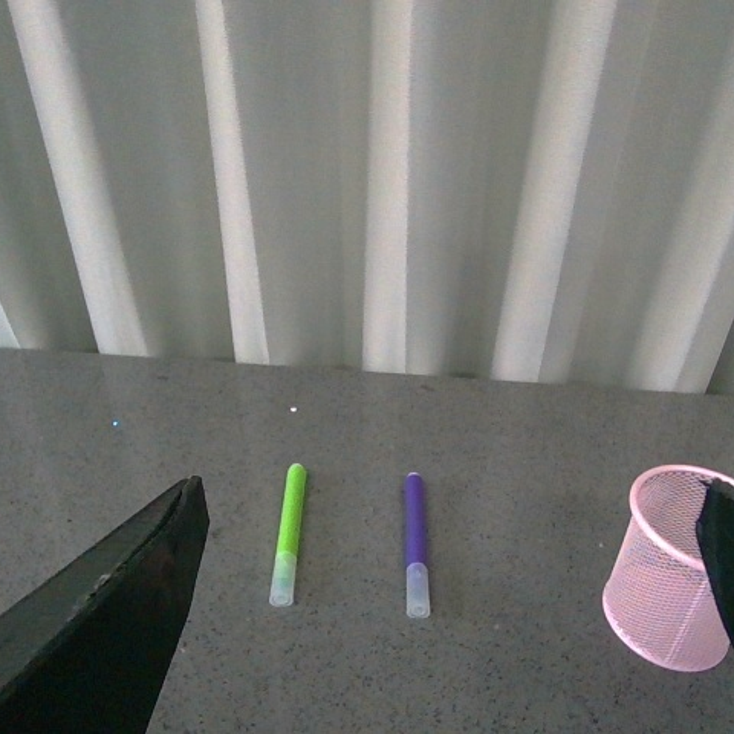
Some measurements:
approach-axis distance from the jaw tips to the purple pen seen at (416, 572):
8.7 inches.
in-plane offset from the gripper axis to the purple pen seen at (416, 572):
0.3 inches right, then 10.3 inches down.
